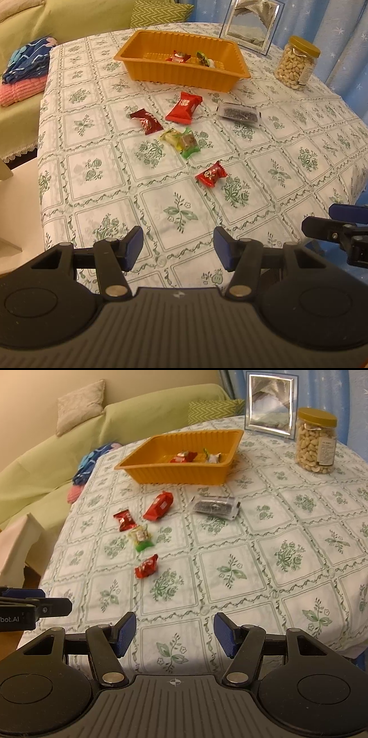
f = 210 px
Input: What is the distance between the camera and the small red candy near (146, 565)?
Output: 0.294 m
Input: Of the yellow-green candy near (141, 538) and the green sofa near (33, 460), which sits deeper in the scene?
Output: The green sofa
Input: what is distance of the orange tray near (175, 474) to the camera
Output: 0.428 m
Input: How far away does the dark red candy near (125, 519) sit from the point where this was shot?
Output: 0.386 m
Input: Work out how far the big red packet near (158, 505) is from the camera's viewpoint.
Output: 0.374 m
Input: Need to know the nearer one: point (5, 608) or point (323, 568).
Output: Point (5, 608)
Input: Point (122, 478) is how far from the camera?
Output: 0.549 m
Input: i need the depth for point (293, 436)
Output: 0.496 m
